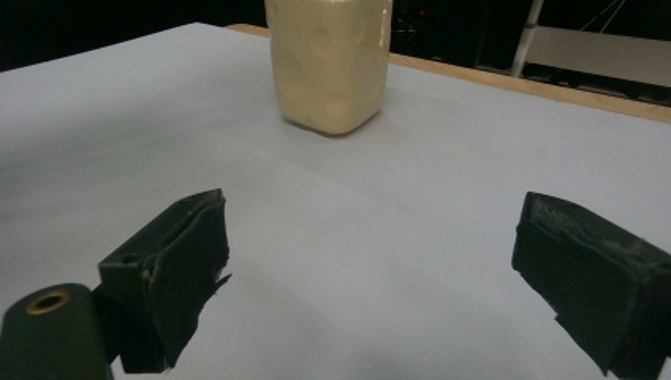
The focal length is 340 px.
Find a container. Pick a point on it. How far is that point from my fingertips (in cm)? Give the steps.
Where the fingertips would meet: pixel (361, 216), depth ≈ 11.2 cm
Container: pixel (331, 65), depth ≈ 25.8 cm
Forward = object depth − fingertip depth = 25.8 − 11.2 = 14.6 cm
Right of the fingertips ≈ -1.1 cm
Down from the fingertips ≈ -10.2 cm
Straight-line distance = √(forward² + right² + down²) = √(14.6² + (-1.1)² + (-10.2)²) = 17.8 cm
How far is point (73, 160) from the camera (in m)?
0.285
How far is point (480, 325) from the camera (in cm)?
16.8
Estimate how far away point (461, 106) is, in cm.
34.7
